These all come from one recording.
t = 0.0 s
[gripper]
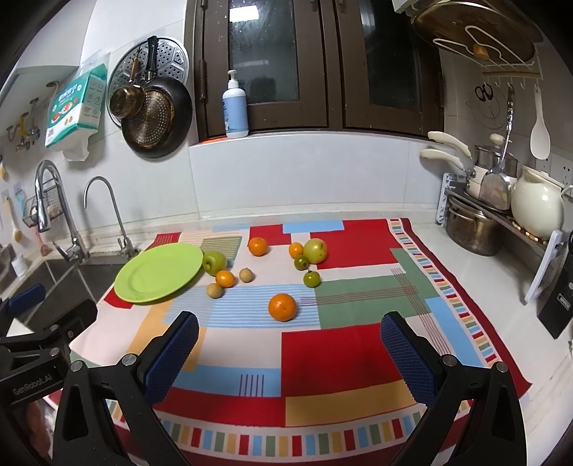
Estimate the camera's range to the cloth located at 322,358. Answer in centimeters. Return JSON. {"value_cm": 25.3}
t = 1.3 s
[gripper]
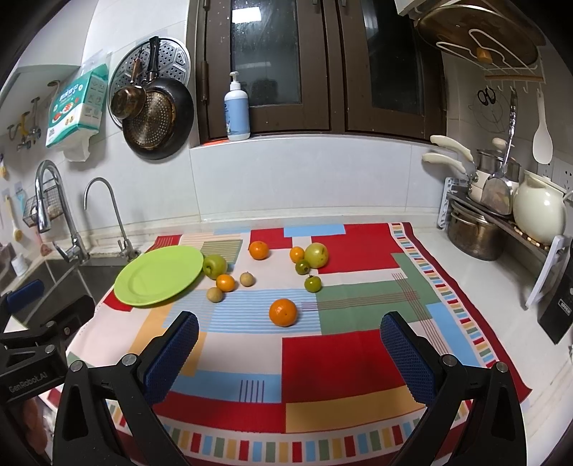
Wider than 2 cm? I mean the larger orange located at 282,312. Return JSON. {"value": true}
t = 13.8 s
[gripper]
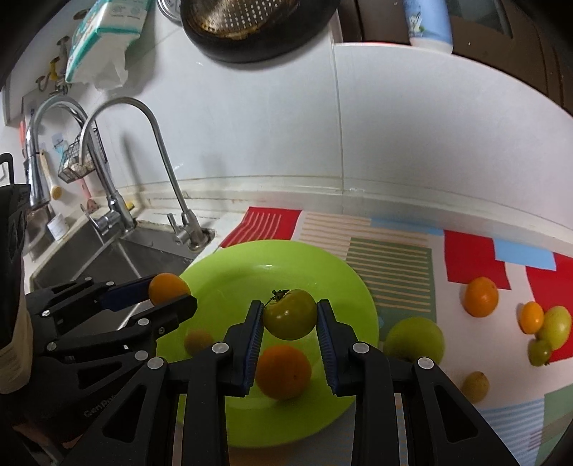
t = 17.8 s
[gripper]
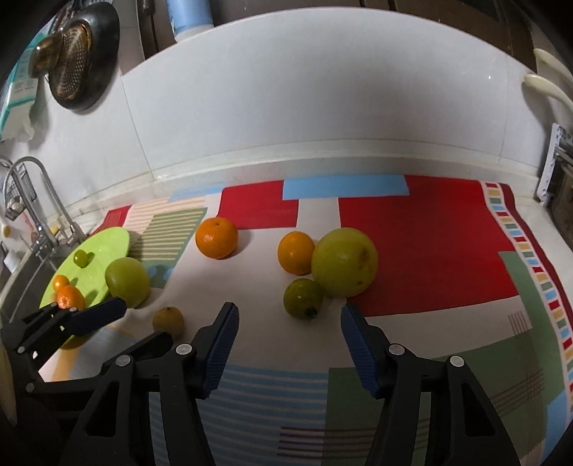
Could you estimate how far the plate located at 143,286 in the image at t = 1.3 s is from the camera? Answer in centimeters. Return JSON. {"value_cm": 38.5}
